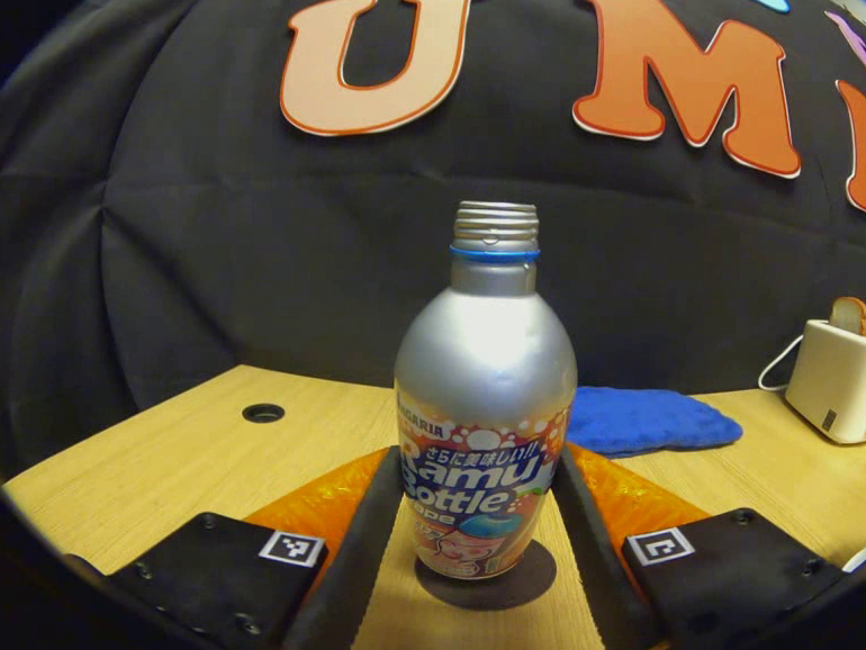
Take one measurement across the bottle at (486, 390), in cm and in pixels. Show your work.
Actual size ≈ 5.1 cm
Endpoints: (396, 390), (574, 390)
Apparent size = 574 − 396 = 178 px
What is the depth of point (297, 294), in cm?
40.7
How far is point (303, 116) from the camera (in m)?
0.340
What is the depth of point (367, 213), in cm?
37.9
